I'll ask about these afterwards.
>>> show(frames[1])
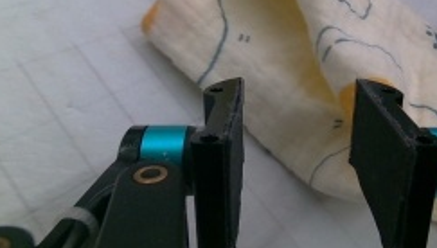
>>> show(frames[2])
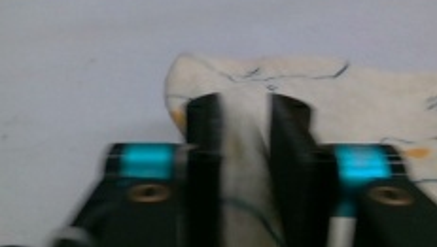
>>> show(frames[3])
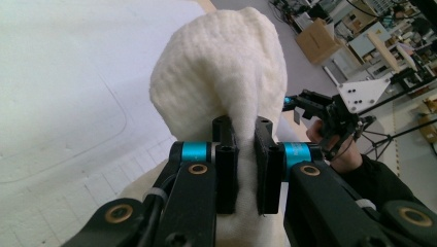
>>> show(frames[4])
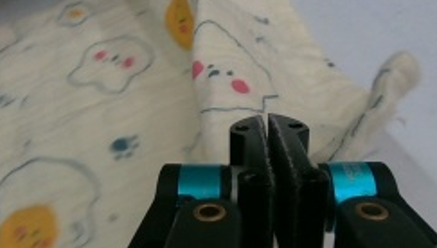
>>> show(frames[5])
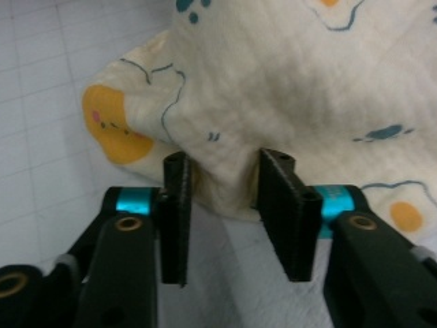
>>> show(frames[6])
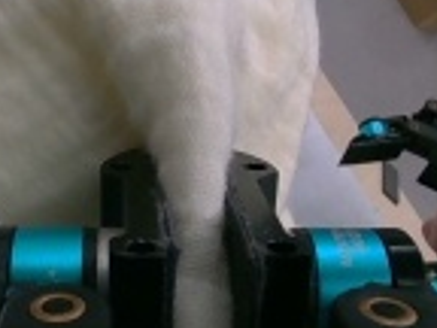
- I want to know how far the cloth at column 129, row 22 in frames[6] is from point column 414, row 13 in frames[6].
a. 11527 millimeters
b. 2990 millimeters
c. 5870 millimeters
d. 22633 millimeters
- b. 2990 millimeters
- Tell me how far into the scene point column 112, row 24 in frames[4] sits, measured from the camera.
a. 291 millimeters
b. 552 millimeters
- a. 291 millimeters
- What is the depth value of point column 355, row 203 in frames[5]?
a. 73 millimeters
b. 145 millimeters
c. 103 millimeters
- a. 73 millimeters
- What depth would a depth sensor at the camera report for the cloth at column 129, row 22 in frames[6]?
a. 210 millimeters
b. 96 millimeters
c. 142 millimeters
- b. 96 millimeters
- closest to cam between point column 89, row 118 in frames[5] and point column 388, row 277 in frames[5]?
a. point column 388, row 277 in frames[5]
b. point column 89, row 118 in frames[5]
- a. point column 388, row 277 in frames[5]
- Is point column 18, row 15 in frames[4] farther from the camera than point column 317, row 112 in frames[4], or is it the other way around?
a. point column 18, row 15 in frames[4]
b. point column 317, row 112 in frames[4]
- a. point column 18, row 15 in frames[4]
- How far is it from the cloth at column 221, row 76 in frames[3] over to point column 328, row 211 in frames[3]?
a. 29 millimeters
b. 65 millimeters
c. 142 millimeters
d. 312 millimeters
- b. 65 millimeters
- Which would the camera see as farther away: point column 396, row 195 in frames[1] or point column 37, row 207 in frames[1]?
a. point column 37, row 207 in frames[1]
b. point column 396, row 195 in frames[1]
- a. point column 37, row 207 in frames[1]
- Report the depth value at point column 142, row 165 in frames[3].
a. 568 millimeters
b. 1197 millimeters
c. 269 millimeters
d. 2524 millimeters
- c. 269 millimeters
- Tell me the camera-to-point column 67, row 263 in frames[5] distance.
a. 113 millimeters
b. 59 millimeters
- b. 59 millimeters
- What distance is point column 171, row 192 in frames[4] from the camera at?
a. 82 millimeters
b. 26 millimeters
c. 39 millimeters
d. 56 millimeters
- a. 82 millimeters
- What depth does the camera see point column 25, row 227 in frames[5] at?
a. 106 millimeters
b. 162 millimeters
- a. 106 millimeters
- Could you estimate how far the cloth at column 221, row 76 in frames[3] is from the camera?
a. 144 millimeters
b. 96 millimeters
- b. 96 millimeters
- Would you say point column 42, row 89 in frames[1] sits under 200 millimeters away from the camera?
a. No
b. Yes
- b. Yes
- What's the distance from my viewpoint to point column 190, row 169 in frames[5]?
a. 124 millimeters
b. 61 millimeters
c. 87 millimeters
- c. 87 millimeters
